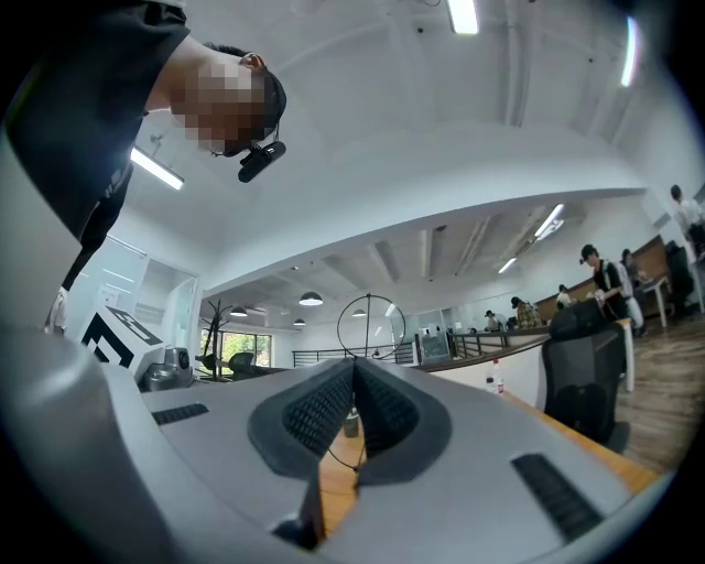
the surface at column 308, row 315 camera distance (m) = 6.36
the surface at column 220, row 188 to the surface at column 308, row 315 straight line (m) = 5.20
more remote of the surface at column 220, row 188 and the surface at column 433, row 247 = surface at column 433, row 247
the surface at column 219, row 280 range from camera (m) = 2.23
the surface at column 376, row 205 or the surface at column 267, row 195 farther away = surface at column 267, row 195
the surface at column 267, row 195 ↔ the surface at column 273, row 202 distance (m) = 0.31
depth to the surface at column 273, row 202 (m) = 2.21
